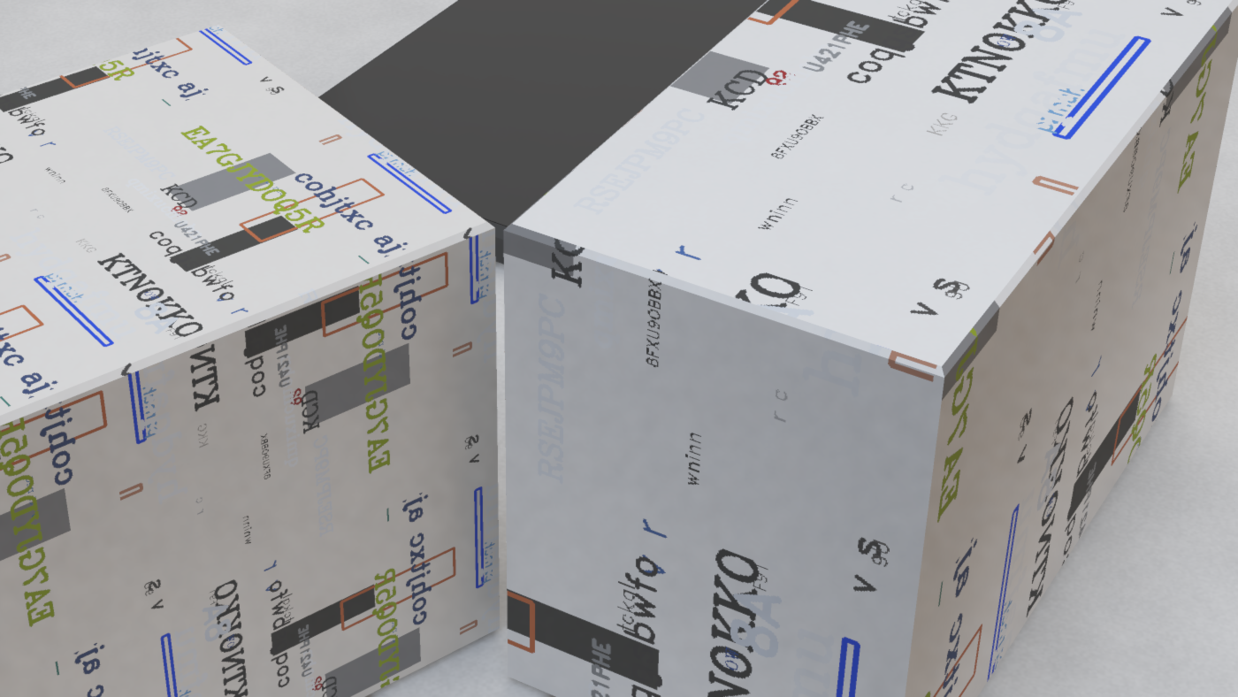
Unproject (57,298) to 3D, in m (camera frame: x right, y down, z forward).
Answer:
(-0.070, -0.006, 0.297)

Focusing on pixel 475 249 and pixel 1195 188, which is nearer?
pixel 475 249

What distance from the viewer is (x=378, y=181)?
321mm

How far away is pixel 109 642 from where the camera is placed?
1.001 feet

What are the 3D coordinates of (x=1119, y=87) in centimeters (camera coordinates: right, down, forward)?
(7.0, -3.7, 33.4)

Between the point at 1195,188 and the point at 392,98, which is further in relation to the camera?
the point at 392,98

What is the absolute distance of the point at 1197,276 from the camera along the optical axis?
1.437ft

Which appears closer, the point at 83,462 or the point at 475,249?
the point at 83,462

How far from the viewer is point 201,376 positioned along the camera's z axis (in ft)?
0.963

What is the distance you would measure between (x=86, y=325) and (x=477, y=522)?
0.234 feet

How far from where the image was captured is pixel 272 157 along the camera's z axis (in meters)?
0.326

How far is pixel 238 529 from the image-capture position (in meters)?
0.310

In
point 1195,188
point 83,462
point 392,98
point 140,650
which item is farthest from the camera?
point 392,98

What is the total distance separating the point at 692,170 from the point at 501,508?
8.7 centimetres

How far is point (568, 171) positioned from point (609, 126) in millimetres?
19

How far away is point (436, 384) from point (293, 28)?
0.206 meters

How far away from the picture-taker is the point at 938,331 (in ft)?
0.933

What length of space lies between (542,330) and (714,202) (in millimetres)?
28

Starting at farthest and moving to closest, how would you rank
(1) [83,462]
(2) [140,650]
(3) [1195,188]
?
(3) [1195,188] > (2) [140,650] > (1) [83,462]

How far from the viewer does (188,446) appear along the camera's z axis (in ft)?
0.977

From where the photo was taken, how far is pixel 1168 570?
370mm

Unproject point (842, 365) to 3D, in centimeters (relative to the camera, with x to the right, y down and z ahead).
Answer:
(2.7, 0.2, 28.5)

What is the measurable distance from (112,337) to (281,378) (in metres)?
0.023
